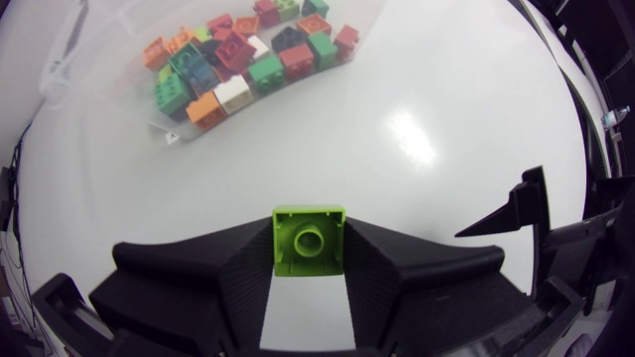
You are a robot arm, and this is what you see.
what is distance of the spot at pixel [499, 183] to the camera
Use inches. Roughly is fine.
9 in
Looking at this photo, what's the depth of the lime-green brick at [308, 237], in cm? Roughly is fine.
10 cm
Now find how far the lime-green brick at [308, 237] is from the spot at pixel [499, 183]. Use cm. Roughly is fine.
29 cm
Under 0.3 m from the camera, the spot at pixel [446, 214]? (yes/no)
yes
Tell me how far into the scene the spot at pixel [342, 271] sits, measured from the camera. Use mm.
91 mm
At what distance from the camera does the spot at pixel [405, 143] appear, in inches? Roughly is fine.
9 in
